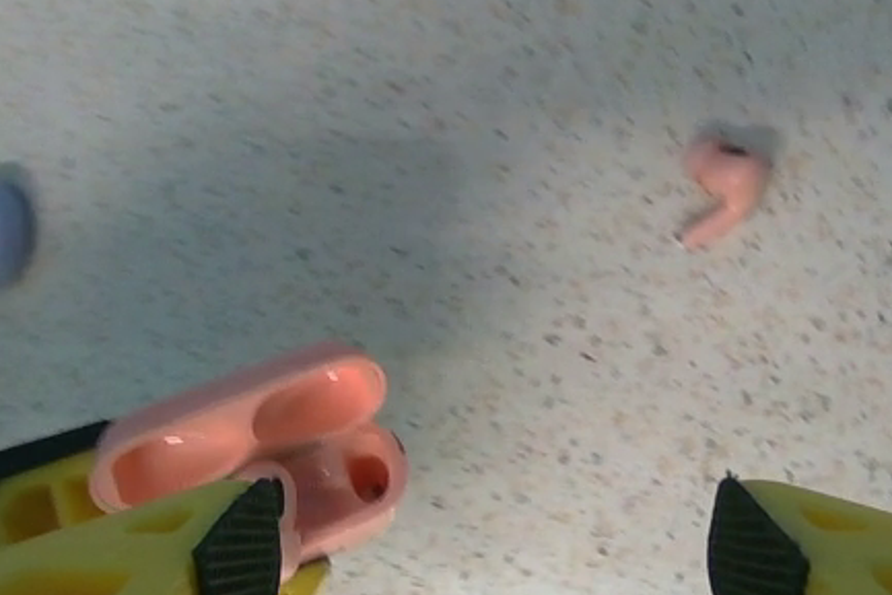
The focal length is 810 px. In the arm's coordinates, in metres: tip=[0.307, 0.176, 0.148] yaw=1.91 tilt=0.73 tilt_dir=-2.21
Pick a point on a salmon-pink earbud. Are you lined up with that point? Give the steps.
Salmon-pink earbud: at (728, 171)
Where the gripper would land if it went straight down: (723, 409)
Offset right in the image ~ 0.007 m
Offset up in the image ~ 0.061 m
Image right, in the arm's axes = (cos(yaw), sin(yaw)) = (cos(1.91), sin(1.91)) = (-0.333, 0.943)
Image up, in the arm's axes = (-sin(yaw), cos(yaw)) = (-0.943, -0.333)
Move = offset right * image right + offset up * image up = 0.007 * (-0.333, 0.943) + 0.061 * (-0.943, -0.333) = (-0.060, -0.014) m
Target = tip + move = (0.307, 0.176) + (-0.060, -0.014) = (0.247, 0.162) m
Distance to move = sqrt((-0.060)**2 + (-0.014)**2) = 0.062 m
Lined up (within 0.02 m)? 0.062 >= 0.02, so no
